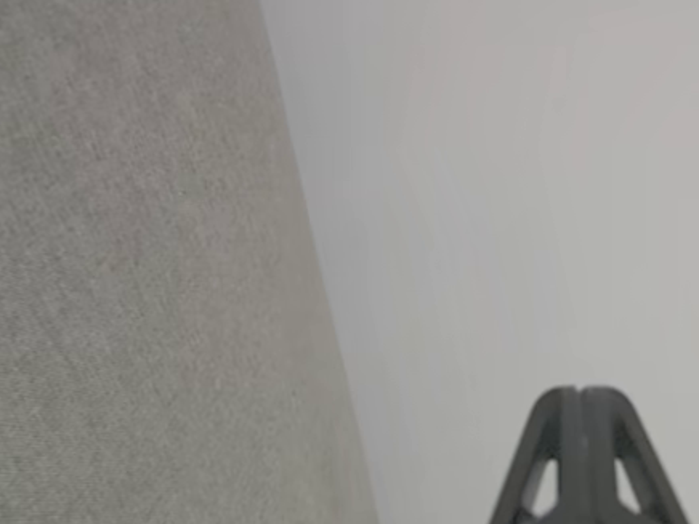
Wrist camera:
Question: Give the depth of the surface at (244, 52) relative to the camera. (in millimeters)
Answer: The surface at (244, 52) sits about 319mm away.

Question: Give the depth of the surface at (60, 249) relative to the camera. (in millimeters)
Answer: The surface at (60, 249) sits about 214mm away.

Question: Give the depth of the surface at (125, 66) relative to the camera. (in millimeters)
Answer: The surface at (125, 66) sits about 247mm away.

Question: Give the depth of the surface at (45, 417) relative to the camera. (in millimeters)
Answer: The surface at (45, 417) sits about 203mm away.

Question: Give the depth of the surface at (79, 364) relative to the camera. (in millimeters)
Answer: The surface at (79, 364) sits about 214mm away.

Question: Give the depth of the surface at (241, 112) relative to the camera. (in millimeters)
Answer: The surface at (241, 112) sits about 308mm away.

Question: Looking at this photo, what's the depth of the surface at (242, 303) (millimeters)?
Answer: The camera is 290mm from the surface at (242, 303).

